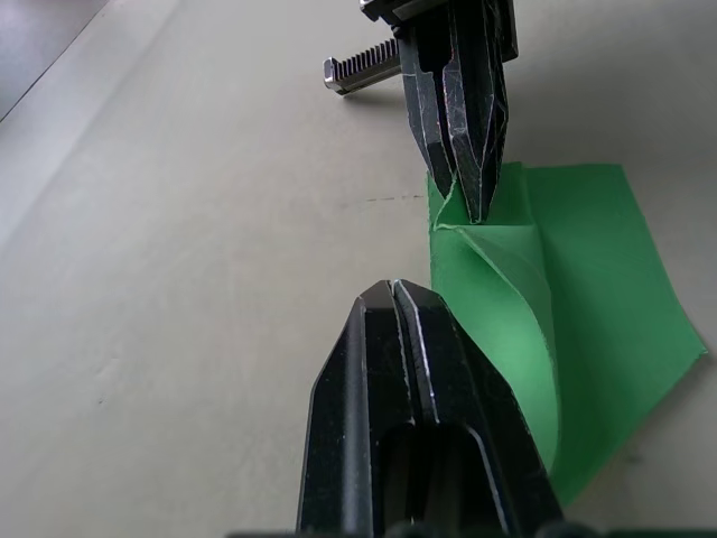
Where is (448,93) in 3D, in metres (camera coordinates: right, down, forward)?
(0.029, -0.055, 0.140)

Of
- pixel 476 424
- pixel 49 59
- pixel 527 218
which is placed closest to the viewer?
pixel 476 424

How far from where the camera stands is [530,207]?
0.154 m

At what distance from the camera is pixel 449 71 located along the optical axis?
0.459 feet

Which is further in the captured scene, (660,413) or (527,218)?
(527,218)

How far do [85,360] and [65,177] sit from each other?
105mm

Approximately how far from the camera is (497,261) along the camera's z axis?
0.365 ft

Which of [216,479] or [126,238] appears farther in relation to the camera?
[126,238]

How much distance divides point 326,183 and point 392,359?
0.120m

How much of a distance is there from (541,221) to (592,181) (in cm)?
2.4

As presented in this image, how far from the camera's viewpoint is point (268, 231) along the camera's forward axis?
0.168 meters

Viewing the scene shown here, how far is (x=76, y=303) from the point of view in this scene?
16.6 centimetres

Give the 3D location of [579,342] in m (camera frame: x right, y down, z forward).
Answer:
(0.063, 0.021, 0.124)

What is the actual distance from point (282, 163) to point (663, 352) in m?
0.148

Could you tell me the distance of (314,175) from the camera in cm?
17.9

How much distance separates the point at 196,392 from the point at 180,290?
4.1cm

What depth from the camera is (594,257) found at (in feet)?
0.454

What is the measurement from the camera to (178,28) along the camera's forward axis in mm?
264

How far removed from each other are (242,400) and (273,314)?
2.9 cm

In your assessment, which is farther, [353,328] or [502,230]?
[502,230]

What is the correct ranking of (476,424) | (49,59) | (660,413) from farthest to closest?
(49,59), (660,413), (476,424)

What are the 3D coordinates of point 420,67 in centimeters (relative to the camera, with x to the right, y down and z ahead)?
(2.1, -6.7, 14.7)

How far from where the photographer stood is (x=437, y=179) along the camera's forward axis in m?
0.156
